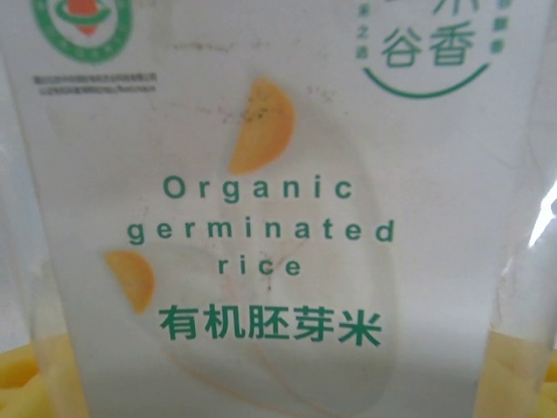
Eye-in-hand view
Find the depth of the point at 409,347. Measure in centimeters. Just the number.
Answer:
6.5
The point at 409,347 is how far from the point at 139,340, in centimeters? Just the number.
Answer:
5.2
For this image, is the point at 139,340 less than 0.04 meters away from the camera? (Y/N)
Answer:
N
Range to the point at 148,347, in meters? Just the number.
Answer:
0.066
